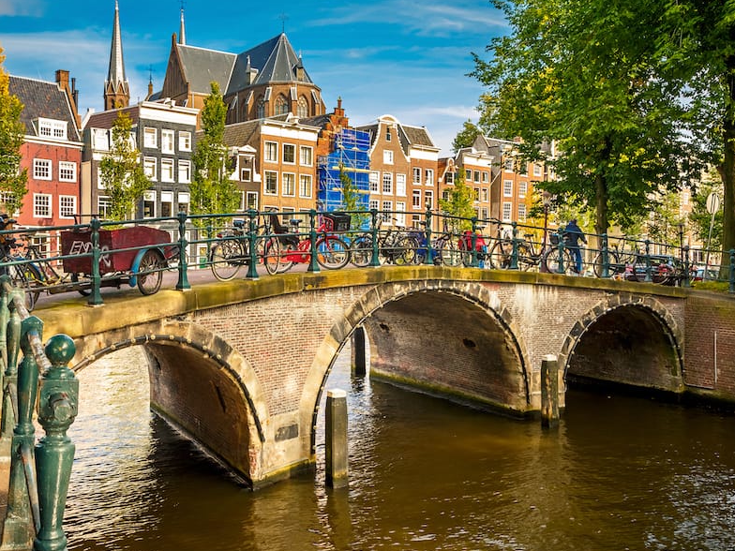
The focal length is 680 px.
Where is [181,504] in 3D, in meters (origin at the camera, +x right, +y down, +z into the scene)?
(-3.10, 3.81, 11.29)

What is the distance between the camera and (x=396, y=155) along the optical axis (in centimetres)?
5247

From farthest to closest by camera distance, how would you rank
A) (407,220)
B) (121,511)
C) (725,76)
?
(407,220) > (725,76) > (121,511)

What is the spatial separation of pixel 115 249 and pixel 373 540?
571 centimetres

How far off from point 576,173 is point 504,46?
5.67 m

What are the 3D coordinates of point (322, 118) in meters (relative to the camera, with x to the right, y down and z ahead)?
(-3.33, -11.48, 49.58)

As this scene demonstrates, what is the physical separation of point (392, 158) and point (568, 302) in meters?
36.1

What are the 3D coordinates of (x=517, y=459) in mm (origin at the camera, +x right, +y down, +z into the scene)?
(3057, 3776, 14277)

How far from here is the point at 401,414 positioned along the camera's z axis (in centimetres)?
1769

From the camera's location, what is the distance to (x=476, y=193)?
51.3m

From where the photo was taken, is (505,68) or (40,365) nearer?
(40,365)

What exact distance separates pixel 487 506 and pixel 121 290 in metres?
7.02

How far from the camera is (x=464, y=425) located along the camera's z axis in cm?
1675

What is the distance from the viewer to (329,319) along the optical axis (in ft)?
42.3

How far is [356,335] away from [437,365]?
4.24 meters

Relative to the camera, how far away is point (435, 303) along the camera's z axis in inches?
687

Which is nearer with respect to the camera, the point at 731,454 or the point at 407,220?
the point at 731,454

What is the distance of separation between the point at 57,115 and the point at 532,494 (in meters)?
35.7

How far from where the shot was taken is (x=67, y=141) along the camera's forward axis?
3681 cm

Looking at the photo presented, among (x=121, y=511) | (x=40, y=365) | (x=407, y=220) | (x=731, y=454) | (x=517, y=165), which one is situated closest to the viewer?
(x=40, y=365)

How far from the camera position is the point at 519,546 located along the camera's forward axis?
10296mm

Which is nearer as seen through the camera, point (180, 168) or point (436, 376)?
point (436, 376)

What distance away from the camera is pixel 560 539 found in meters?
10.5
